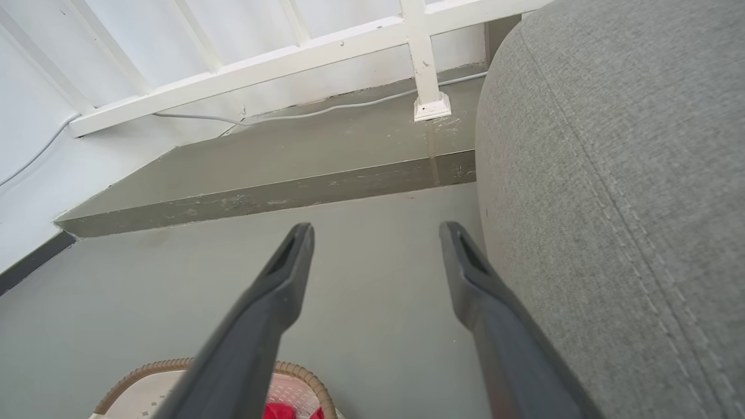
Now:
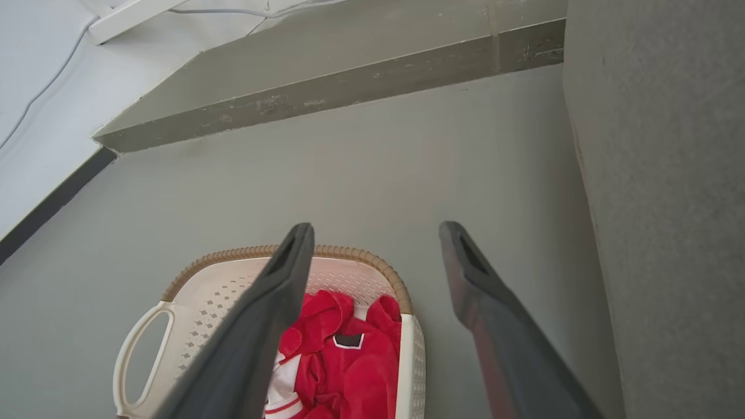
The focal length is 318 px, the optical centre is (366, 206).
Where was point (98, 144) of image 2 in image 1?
[58, 228]
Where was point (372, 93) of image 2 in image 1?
[330, 197]
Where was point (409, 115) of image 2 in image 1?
[362, 219]
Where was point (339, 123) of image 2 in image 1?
[299, 222]
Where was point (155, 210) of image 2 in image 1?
[105, 301]
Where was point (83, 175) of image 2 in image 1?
[35, 259]
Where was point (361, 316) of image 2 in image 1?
out of view
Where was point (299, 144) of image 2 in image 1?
[260, 240]
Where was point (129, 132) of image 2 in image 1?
[92, 219]
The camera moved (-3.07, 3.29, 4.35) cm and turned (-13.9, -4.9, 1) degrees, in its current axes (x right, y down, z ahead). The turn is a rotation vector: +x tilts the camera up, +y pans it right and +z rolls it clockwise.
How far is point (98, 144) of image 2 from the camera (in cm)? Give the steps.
Match in image 1: (58, 228)
Lens distortion: too large to triangulate
Depth by eye ≈ 84.1 cm
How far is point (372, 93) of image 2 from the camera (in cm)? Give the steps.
Match in image 1: (330, 197)
Lens distortion: small
Without the rotation = (330, 197) rotated by (13.9, 4.9, -1) degrees = (356, 118)
Shift in y = 118 - 93 = 25 px
Pixels from centre = 118 - 206 = -88 px
Depth = (focal length * move down - pixels from centre * move ahead) / shift = (318 * 3.29 - (-88) * 4.35) / 25 = (1046.22 - (-382.8)) / 25 = 1429.02 / 25 = 57.2 cm
